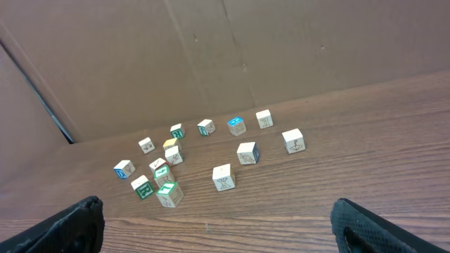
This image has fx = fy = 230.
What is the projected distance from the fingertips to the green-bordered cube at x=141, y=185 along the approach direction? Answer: 268 mm
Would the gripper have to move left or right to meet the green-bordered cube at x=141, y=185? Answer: left
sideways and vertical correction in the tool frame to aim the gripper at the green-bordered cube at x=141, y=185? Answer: 154 mm left, 207 mm down
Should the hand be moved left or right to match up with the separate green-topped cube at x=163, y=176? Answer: left
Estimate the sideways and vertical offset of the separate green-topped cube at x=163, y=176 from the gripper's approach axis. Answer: 114 mm left, 194 mm down
